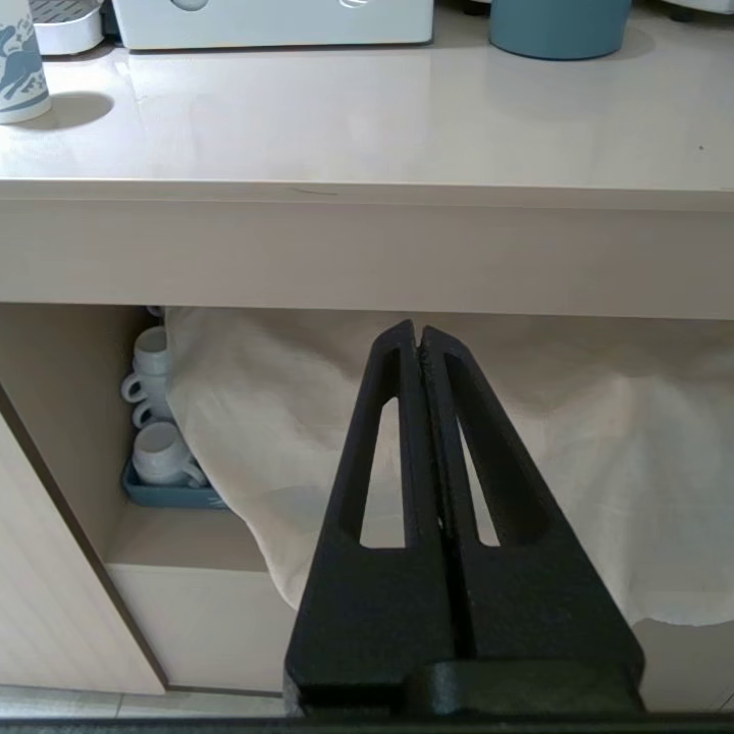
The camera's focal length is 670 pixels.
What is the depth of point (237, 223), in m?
0.456
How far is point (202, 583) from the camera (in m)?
0.807
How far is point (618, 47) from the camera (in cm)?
59.3
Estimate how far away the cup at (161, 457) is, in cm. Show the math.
Real size ≈ 8.3 cm
Opposite edges: (143, 427), (177, 484)
Apparent size = √((177 − 143)² + (484 − 427)²) = 66 px
Depth = focal length × real size / apparent size = 670 × 8.3 / 66 = 84.3 cm
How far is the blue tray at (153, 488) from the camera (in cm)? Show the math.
Real size ≈ 12.0 cm
Opposite edges: (122, 478), (212, 508)
Apparent size = √((212 − 122)² + (508 − 478)²) = 95 px
Depth = focal length × real size / apparent size = 670 × 12.0 / 95 = 84.6 cm
